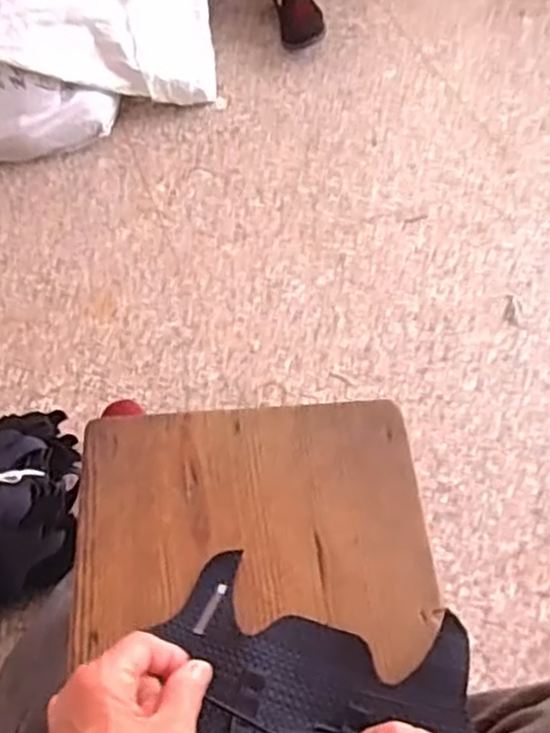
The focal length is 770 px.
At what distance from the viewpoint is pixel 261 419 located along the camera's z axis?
22.05 inches

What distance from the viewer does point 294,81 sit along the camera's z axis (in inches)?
59.12

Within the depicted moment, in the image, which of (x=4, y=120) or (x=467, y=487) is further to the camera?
(x=4, y=120)

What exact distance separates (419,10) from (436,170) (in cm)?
48.0

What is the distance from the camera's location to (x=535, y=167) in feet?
4.428

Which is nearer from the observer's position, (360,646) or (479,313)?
(360,646)

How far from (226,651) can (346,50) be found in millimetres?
1357

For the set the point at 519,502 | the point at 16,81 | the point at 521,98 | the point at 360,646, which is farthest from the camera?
the point at 521,98

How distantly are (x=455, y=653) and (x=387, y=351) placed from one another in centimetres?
70.3

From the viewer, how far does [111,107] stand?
54.27 inches

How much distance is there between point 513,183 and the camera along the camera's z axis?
132.8 cm

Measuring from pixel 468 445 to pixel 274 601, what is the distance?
1.991ft

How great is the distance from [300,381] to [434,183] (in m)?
0.463

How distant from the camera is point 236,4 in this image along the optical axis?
1.655 meters

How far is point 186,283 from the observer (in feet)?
3.936

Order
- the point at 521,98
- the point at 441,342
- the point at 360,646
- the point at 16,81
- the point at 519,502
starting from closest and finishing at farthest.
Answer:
the point at 360,646 → the point at 519,502 → the point at 441,342 → the point at 16,81 → the point at 521,98

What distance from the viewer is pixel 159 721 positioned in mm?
365

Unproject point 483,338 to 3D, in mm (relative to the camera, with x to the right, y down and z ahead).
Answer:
(296, -38, 1132)

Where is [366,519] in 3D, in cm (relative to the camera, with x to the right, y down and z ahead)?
(6.0, 10.2, 50.9)

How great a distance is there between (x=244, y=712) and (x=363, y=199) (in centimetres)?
101.7

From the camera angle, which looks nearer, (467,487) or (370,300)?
(467,487)

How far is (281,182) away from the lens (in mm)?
1339

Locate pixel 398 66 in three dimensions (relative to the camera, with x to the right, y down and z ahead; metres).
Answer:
(0.231, -0.563, 1.526)
